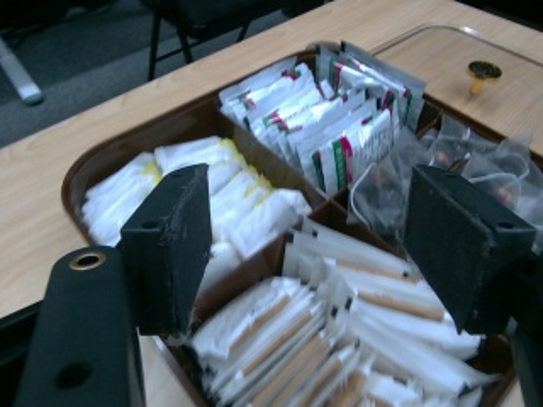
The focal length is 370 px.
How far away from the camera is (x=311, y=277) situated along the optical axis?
207mm

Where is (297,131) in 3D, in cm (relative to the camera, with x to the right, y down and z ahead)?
(1.8, -4.8, 24.7)

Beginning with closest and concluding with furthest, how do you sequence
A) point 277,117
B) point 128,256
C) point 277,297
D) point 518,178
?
point 128,256 → point 277,297 → point 518,178 → point 277,117

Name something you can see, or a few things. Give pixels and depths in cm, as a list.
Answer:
- white packets (251,199): 25.3 cm
- long stick sachets (323,331): 17.6 cm

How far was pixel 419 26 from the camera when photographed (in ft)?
1.573

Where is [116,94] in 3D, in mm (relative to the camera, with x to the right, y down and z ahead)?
(-661, -467, 1588)

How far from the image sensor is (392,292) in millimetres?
188

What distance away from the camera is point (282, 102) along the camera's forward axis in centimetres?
28.4

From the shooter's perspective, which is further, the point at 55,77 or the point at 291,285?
the point at 55,77

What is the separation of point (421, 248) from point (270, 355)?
0.332 ft

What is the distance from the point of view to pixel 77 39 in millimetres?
1872

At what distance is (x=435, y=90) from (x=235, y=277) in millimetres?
315

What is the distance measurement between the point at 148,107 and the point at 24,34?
2.037m

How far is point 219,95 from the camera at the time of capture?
285mm

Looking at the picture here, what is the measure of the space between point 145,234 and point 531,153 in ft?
0.853

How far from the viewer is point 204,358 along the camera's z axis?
0.563 feet

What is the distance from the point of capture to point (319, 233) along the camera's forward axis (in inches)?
8.26

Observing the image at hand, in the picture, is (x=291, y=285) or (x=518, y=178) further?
(x=518, y=178)
